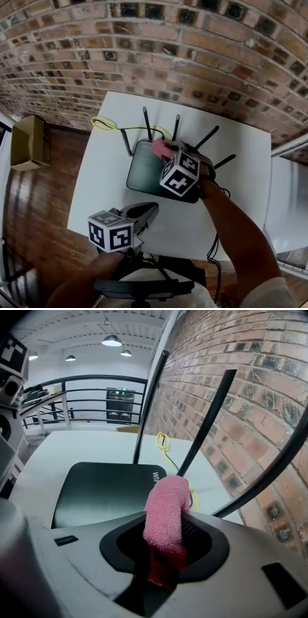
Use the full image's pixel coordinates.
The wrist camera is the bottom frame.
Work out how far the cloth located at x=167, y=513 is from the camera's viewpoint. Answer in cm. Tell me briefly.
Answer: Estimated at 7.8 cm.
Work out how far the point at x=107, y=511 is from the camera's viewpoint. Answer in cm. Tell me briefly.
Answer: Estimated at 10.8 cm.
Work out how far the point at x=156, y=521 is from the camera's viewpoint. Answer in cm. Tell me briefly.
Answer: Estimated at 7.3 cm.
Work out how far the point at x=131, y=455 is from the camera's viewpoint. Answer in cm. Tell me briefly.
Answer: Estimated at 25.5 cm.
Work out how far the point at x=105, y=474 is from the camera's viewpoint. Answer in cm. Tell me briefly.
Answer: Estimated at 14.5 cm.
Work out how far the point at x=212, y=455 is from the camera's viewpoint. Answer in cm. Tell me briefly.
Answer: Estimated at 29.7 cm.
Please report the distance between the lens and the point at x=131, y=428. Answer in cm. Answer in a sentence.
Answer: The depth is 138.6 cm.
